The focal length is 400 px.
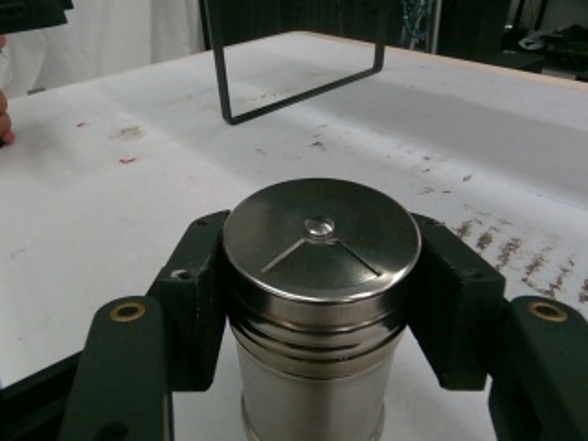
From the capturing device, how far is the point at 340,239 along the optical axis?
0.075m

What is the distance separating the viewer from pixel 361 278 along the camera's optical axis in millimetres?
67

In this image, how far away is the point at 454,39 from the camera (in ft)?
7.299

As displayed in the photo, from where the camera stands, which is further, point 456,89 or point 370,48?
point 370,48

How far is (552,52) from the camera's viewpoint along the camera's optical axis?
256.0cm

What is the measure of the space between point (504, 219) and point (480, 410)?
4.57 inches

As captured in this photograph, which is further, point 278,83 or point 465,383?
point 278,83

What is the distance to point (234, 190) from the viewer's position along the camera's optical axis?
0.817 ft

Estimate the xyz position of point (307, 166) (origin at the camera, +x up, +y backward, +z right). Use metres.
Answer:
(0.037, -0.271, 0.009)

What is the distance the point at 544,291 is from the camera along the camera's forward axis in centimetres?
17.6

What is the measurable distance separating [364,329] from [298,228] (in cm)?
2.2

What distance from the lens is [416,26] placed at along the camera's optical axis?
2.111 meters

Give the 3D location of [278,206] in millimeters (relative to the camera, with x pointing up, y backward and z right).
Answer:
(3, -84, -3)

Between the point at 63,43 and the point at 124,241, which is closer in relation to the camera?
the point at 124,241

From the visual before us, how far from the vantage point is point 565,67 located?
2569mm

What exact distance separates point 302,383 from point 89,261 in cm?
16.4

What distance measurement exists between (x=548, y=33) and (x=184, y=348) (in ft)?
10.760
